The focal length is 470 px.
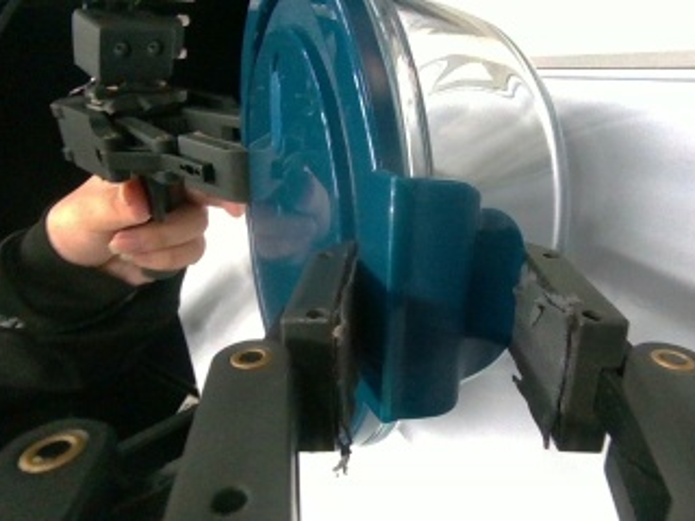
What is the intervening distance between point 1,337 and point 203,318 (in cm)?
14.8

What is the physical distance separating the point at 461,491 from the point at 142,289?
297 mm

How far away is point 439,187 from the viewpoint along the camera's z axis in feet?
0.272

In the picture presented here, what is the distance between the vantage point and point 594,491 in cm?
12.4

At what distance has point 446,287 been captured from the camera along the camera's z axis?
0.087 metres

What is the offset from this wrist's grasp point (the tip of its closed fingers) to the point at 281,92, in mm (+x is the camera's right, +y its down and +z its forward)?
(-40, -64, 52)

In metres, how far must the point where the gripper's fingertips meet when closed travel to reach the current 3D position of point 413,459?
0.094

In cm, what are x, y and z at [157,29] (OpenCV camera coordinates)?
(-10.1, -12.4, 26.0)

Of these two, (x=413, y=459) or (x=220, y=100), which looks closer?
(x=413, y=459)

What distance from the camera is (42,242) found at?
327 mm

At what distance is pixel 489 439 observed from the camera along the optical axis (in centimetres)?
15.5

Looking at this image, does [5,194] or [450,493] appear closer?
[450,493]

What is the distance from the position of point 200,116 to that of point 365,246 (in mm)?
202

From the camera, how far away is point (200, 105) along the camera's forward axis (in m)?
0.274

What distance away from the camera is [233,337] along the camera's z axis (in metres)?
0.339

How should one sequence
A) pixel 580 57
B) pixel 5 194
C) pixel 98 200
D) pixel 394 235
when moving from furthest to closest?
1. pixel 5 194
2. pixel 98 200
3. pixel 580 57
4. pixel 394 235

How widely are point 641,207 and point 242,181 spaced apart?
15.7cm

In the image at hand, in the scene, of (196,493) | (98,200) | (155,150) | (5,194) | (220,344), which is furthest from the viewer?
(5,194)

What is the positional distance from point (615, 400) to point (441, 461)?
0.371 feet

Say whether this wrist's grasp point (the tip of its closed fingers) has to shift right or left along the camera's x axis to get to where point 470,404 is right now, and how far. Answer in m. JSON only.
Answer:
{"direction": "right", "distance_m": 0.026}

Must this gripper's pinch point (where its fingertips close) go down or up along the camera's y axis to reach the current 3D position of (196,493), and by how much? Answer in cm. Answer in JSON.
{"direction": "down", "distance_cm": 1.6}

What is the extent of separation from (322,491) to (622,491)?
0.164 metres

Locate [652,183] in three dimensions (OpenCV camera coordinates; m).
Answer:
(0.104, -0.026, 0.152)

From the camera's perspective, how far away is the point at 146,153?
0.212 m

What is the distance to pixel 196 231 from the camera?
0.292 meters

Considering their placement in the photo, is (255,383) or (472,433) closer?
(255,383)

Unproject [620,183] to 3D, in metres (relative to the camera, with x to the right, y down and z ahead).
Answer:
(0.098, -0.028, 0.161)
